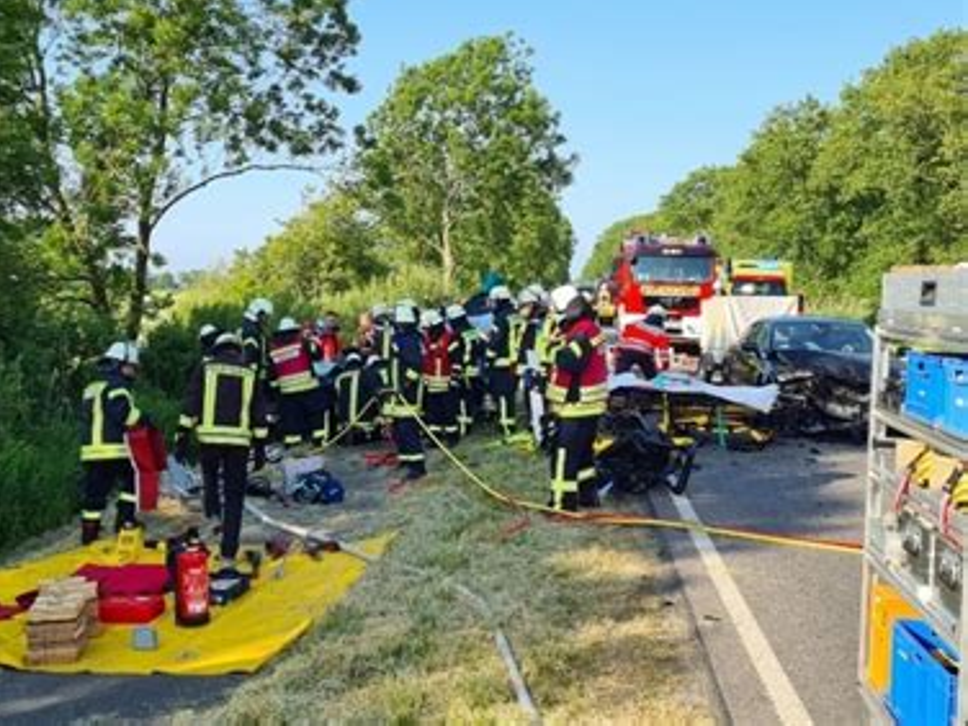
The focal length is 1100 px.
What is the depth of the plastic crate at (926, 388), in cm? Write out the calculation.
Edges: (928, 353), (921, 422)
True span ≈ 24.4 cm
Apparent span = √((928 − 921)² + (422 − 353)²) = 69 px
Depth = focal length × true span ÷ apparent span = 1100 × 24.4 ÷ 69 = 389.0 cm
